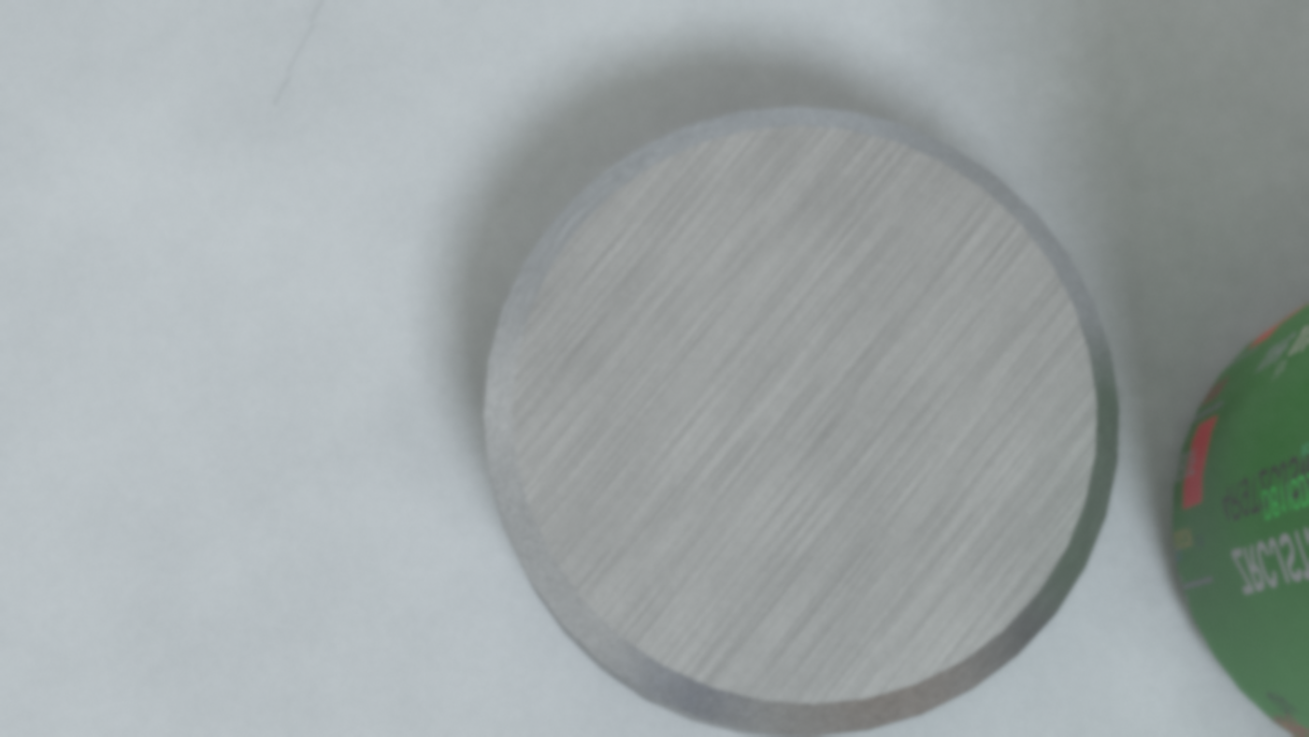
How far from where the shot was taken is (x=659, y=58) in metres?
0.311

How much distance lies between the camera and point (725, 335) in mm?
267

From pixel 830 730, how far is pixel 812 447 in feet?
0.121

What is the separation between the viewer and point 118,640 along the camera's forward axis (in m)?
0.293

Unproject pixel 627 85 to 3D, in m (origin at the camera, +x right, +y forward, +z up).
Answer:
(-0.004, 0.310, 0.043)

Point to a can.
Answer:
[800, 422]

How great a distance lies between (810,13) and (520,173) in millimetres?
51

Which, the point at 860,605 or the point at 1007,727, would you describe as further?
the point at 1007,727

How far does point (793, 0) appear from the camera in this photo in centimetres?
31.3

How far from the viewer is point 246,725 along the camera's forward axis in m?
0.291

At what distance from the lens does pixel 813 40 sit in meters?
0.312

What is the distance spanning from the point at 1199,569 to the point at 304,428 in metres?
0.130

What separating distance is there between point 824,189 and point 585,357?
39 millimetres

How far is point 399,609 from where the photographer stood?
0.294 m

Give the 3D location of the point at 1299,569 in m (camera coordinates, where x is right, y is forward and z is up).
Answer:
(0.078, 0.243, -0.024)

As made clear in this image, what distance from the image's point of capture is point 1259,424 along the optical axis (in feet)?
0.844

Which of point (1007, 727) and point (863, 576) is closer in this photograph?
point (863, 576)
